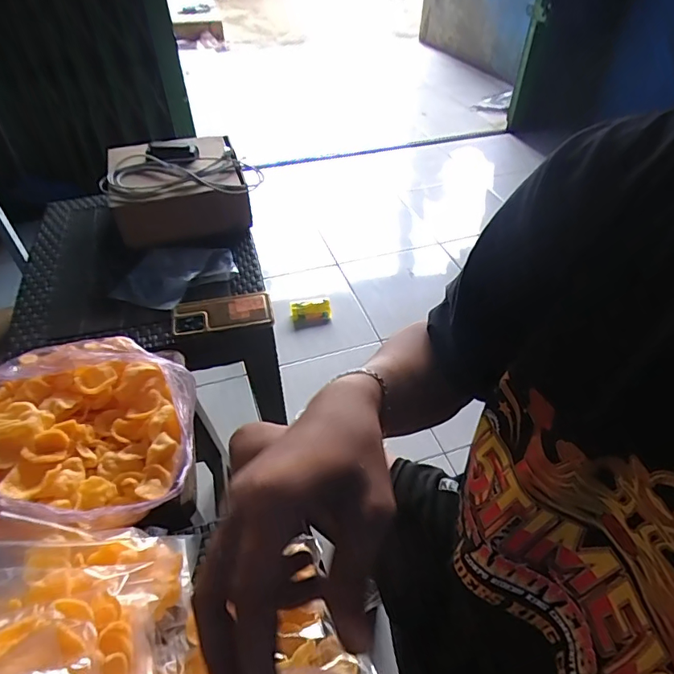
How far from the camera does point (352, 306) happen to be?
58.12 inches

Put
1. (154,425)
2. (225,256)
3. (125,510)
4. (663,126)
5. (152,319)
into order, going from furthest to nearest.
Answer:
1. (225,256)
2. (152,319)
3. (154,425)
4. (125,510)
5. (663,126)

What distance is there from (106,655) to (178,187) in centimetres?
76.8

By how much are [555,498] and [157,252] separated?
0.849 metres

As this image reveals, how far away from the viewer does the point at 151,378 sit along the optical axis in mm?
650

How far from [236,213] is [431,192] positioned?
1733 mm

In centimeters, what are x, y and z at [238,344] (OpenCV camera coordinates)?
(-16.9, 1.3, 81.3)

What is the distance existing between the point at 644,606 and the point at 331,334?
125.3 centimetres

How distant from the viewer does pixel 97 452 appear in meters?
0.586

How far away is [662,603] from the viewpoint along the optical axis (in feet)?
0.766

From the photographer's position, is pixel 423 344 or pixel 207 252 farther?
pixel 207 252

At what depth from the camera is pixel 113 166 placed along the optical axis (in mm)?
965

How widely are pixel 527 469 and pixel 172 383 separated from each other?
19.82 inches

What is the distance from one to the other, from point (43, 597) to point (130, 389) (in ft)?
0.911

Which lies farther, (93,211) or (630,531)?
(93,211)

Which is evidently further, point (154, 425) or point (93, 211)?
point (93, 211)

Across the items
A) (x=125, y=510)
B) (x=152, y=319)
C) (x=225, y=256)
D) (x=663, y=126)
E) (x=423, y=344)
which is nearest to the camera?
(x=663, y=126)

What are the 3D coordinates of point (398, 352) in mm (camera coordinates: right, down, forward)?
(50, 13, 383)

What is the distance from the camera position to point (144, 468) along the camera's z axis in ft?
1.878

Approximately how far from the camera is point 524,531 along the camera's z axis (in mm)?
296

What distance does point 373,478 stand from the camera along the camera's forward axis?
23.7cm

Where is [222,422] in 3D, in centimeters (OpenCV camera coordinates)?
(-31.7, 23.7, 131.3)

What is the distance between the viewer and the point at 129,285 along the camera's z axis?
863 mm
